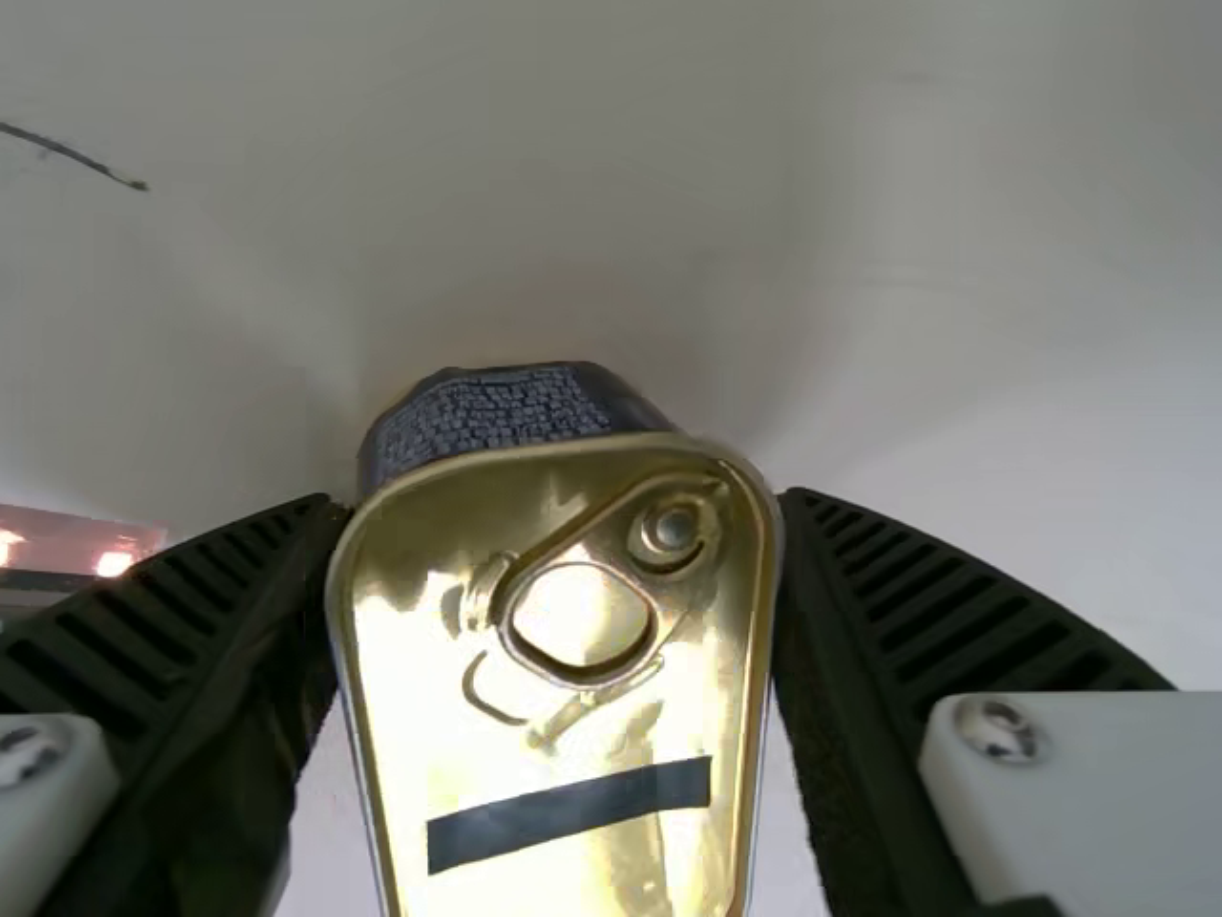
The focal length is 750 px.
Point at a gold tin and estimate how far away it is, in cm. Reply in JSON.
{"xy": [573, 734], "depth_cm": 9.7}
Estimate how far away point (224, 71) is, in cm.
9.9
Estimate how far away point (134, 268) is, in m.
0.105
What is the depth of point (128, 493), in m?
0.116
